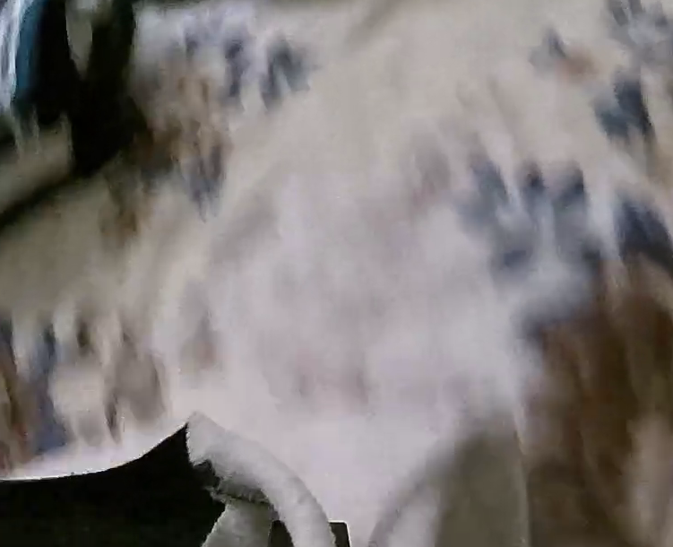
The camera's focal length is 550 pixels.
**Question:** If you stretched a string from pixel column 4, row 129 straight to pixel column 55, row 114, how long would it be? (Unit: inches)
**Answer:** 1.4 inches.

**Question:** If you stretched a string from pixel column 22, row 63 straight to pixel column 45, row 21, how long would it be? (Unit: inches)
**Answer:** 1.8 inches.

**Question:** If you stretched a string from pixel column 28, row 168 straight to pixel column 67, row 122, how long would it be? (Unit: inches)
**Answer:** 1.6 inches.

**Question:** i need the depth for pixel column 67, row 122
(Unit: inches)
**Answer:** 12.8 inches.

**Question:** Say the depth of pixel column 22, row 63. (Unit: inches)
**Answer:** 11.6 inches.

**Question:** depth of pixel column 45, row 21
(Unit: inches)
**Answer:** 12.5 inches.

